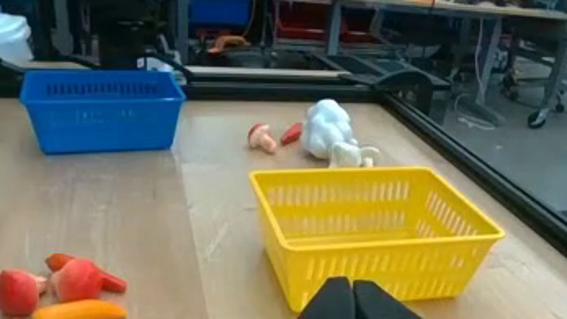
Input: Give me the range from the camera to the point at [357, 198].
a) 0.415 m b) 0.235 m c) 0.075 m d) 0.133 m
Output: a)
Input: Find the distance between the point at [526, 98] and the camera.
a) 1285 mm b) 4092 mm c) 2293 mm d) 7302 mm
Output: b)
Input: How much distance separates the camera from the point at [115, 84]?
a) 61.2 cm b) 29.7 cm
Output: a)
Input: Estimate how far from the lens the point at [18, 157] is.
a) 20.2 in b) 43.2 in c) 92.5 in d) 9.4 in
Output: a)
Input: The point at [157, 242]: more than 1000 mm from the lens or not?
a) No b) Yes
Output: a)
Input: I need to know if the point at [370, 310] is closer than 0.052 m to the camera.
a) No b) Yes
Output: a)
